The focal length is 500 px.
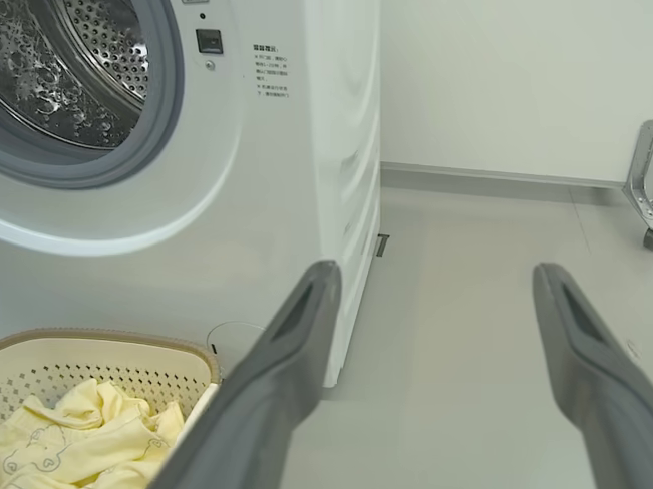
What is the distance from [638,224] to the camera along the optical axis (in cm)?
100.7

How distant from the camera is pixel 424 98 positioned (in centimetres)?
102.9

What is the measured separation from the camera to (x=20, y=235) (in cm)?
61.2

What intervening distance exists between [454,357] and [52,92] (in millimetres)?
697

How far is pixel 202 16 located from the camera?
435mm

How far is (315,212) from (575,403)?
431mm

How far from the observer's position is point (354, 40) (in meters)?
0.594

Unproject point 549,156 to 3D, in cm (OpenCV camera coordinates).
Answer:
(49.2, -19.6, 103.5)

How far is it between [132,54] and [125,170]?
0.348 meters

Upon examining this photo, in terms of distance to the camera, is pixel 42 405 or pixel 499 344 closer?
pixel 42 405

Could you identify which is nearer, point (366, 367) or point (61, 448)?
point (61, 448)

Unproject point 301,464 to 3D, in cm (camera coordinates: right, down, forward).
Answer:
(-2.8, 25.7, 60.2)

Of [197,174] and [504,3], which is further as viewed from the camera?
[504,3]

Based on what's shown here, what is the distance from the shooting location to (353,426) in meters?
0.638

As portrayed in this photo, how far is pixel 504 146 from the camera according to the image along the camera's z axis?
104.6 centimetres

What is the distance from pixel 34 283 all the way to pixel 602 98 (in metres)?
1.014

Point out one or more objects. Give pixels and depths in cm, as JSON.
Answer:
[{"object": "white washing machine", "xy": [277, 172], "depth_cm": 48.5}]

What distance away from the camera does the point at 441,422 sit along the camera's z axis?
631 millimetres
